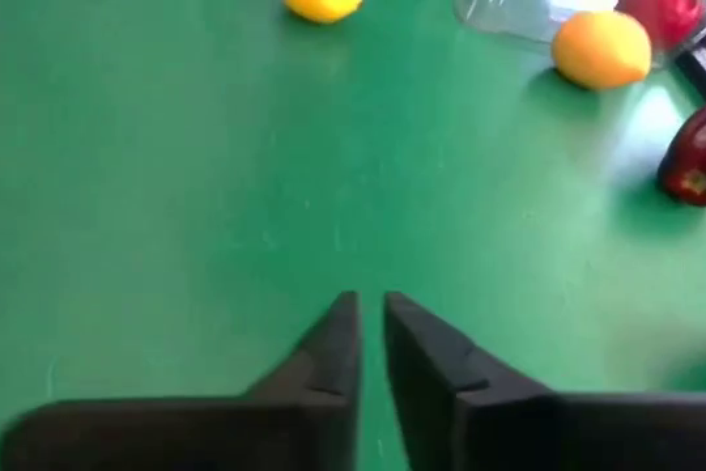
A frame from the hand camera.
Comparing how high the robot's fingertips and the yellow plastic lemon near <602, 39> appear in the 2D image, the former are lower.
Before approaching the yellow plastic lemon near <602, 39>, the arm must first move 20.0 cm right and 8.5 cm up.
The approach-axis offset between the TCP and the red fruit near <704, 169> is 18.7 cm.
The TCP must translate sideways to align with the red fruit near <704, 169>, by 23.7 cm right.
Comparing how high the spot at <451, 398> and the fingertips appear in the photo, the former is lower.
